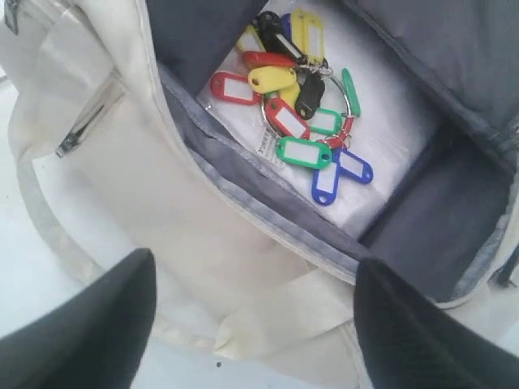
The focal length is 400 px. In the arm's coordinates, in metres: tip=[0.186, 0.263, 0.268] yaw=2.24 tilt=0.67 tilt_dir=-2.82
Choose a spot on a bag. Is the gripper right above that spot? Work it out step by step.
Bag: at (109, 74)
Going straight down, the gripper lands at: (181, 285)
Error right in the picture ≈ -0.058 m
Error up in the picture ≈ 0.110 m
Picture right, in the arm's axes = (cos(yaw), sin(yaw)) = (cos(2.24), sin(2.24)) = (-0.620, 0.784)
Picture up, in the arm's axes = (-sin(yaw), cos(yaw)) = (-0.784, -0.620)
Move = error right × picture right + error up × picture up = -0.058 × (-0.620, 0.784) + 0.110 × (-0.784, -0.620) = (-0.050, -0.114) m
Goal = tip + move = (0.186, 0.263) + (-0.050, -0.114) = (0.136, 0.149) m
Length of the move = √((-0.050)² + (-0.114)²) = 0.124 m
Lined up (within 0.02 m)? 0.124 ≥ 0.02, so no
